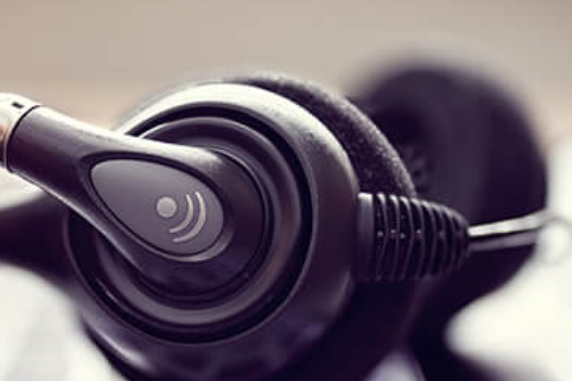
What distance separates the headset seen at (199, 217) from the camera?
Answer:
Approx. 234 mm
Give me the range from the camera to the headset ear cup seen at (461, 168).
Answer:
Approx. 284 mm
